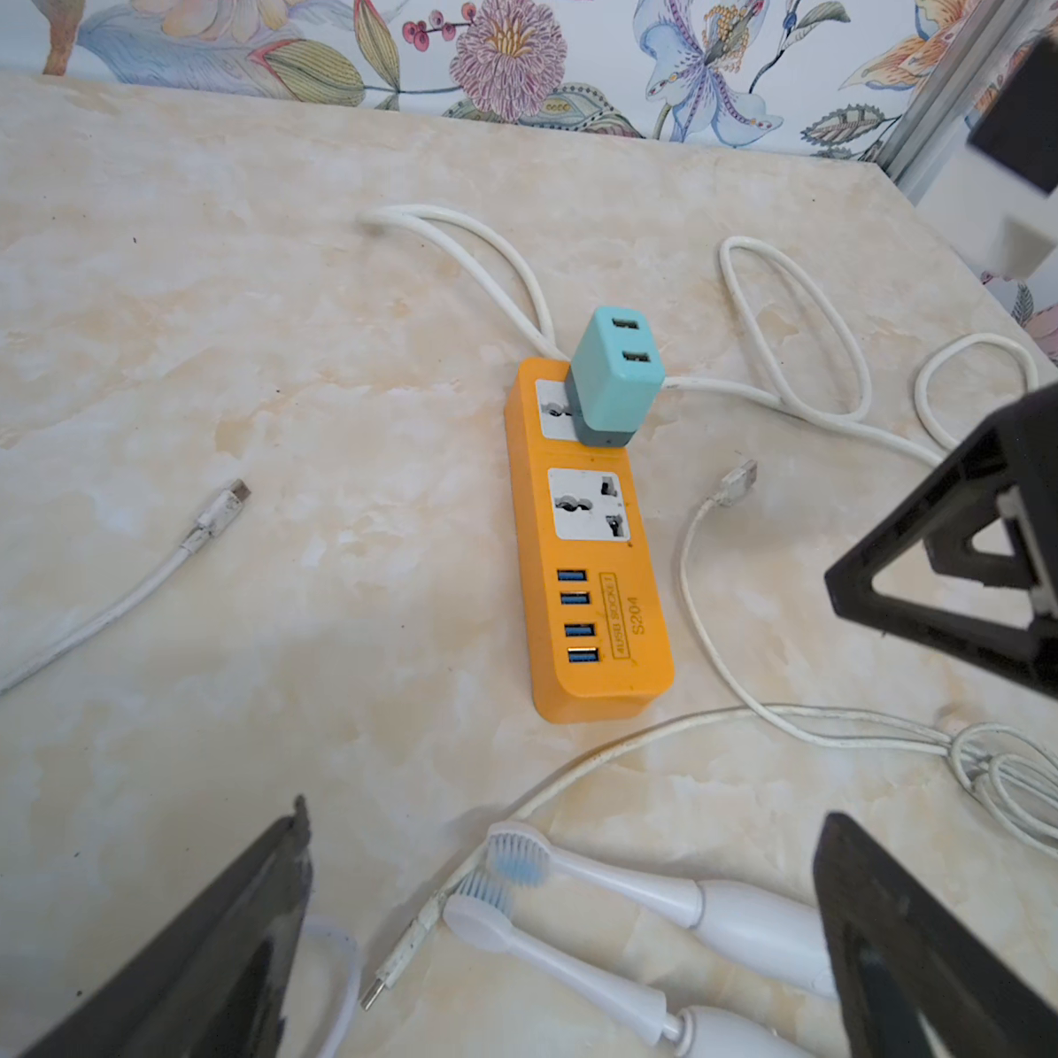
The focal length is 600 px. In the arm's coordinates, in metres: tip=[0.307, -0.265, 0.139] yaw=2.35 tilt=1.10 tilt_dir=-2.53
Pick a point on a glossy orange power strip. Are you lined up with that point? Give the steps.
Glossy orange power strip: at (595, 584)
Where the gripper would land if lowered straight down: (455, 902)
Error right in the picture ≈ 0.042 m
Error up in the picture ≈ 0.101 m
Picture right, in the arm's axes = (cos(yaw), sin(yaw)) = (cos(2.35), sin(2.35)) = (-0.703, 0.711)
Picture up, in the arm's axes = (-sin(yaw), cos(yaw)) = (-0.711, -0.703)
Move = error right * picture right + error up * picture up = 0.042 * (-0.703, 0.711) + 0.101 * (-0.711, -0.703) = (-0.101, -0.041) m
Goal = tip + move = (0.307, -0.265) + (-0.101, -0.041) = (0.206, -0.306) m
Distance to move = sqrt((-0.101)^2 + (-0.041)^2) = 0.109 m
Lined up (within 0.02 m)? 0.109 >= 0.02, so no
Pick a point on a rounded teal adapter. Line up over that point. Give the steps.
Rounded teal adapter: at (615, 382)
Where the gripper would land if lowered straight down: (455, 902)
Error right in the picture ≈ 0.039 m
Error up in the picture ≈ 0.168 m
Picture right, in the arm's axes = (cos(yaw), sin(yaw)) = (cos(2.35), sin(2.35)) = (-0.703, 0.711)
Picture up, in the arm's axes = (-sin(yaw), cos(yaw)) = (-0.711, -0.703)
Move = error right * picture right + error up * picture up = 0.039 * (-0.703, 0.711) + 0.168 * (-0.711, -0.703) = (-0.147, -0.090) m
Goal = tip + move = (0.307, -0.265) + (-0.147, -0.090) = (0.160, -0.355) m
Distance to move = sqrt((-0.147)^2 + (-0.090)^2) = 0.172 m
Lined up to begin with (within 0.02 m)? 0.172 >= 0.02, so no
